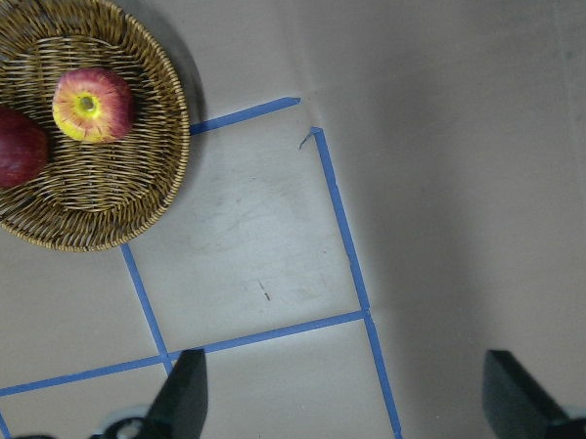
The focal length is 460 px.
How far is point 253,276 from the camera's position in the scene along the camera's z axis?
498 millimetres

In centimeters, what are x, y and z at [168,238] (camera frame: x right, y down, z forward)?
(-13.4, 2.0, 49.7)

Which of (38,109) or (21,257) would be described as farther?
(21,257)

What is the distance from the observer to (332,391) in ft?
1.715

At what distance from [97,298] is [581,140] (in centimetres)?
53.5

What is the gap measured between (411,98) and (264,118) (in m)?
0.144

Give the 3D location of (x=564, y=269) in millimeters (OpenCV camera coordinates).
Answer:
(282, 52, 467)

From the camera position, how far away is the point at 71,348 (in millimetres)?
542

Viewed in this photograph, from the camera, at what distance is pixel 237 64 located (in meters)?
0.443

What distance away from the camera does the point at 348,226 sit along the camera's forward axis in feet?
1.555

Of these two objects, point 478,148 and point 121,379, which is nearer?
point 478,148

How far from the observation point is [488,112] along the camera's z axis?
433 millimetres

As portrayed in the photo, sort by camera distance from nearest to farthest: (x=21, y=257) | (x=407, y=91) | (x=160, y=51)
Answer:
(x=160, y=51) → (x=407, y=91) → (x=21, y=257)

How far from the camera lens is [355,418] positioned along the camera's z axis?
0.529 m

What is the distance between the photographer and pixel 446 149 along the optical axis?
0.446 metres

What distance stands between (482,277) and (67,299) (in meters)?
0.459

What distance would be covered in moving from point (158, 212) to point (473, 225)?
315 mm

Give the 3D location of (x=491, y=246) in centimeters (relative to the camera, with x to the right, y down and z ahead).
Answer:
(20.5, 2.8, 46.7)

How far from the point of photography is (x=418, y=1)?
414 mm

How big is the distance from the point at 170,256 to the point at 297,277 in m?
0.140

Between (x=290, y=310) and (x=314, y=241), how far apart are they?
0.084 m

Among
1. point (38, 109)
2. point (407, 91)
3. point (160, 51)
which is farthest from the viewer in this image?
point (38, 109)
